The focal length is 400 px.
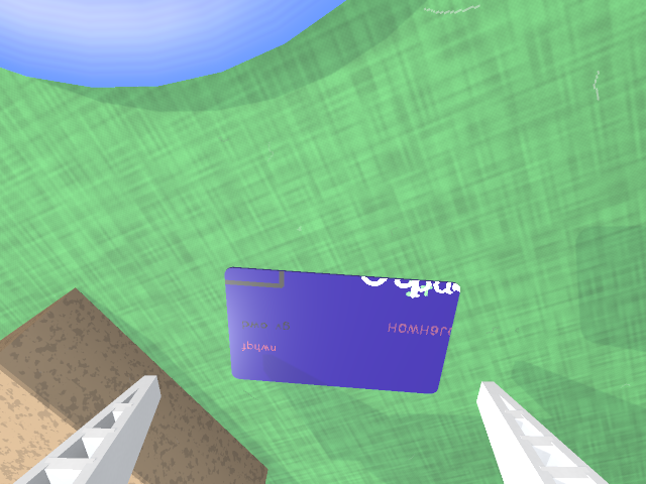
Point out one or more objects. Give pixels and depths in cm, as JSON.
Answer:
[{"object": "card", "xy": [339, 329], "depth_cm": 15.4}, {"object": "box", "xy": [88, 377], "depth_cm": 13.9}]

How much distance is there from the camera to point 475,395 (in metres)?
0.17

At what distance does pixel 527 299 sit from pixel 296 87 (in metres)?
0.11

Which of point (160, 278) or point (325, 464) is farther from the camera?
point (325, 464)

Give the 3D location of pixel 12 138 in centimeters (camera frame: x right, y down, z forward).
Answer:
(-10.1, -3.4, 13.0)

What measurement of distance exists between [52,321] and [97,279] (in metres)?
0.02

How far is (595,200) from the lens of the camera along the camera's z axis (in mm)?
127

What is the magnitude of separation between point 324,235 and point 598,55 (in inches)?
3.71

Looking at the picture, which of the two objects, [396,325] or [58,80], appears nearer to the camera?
[58,80]

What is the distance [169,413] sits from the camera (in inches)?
6.31

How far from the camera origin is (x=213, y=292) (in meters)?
0.15

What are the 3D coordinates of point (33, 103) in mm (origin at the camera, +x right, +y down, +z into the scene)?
(-90, -43, 124)

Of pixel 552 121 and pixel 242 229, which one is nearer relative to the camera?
pixel 552 121

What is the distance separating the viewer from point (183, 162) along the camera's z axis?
5.11 inches

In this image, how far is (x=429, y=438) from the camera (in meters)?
0.18

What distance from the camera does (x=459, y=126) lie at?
0.12 m

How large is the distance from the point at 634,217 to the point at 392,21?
0.325 feet

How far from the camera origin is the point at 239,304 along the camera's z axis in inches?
5.97
